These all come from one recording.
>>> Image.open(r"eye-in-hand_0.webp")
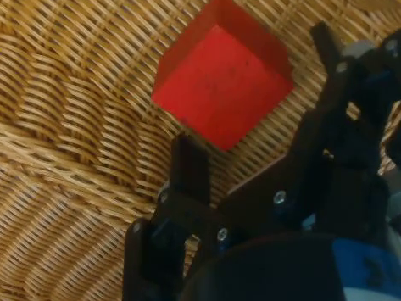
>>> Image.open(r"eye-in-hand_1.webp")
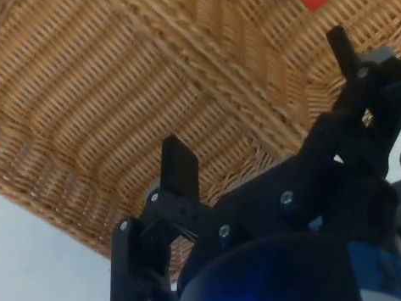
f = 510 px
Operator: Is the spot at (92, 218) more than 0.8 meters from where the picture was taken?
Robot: no
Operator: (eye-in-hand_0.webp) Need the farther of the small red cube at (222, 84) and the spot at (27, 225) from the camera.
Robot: the spot at (27, 225)
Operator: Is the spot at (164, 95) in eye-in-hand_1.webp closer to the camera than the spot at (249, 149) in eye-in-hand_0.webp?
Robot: no
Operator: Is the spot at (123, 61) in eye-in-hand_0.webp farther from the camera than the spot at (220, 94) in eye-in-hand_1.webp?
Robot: no
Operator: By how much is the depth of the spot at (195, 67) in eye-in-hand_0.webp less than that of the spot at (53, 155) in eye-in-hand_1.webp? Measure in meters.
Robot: 0.21 meters
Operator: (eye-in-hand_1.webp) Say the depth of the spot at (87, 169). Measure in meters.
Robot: ~0.47 meters
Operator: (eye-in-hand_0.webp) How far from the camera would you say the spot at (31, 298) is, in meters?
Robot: ~0.42 meters
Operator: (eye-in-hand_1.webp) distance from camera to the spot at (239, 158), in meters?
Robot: ~0.47 meters
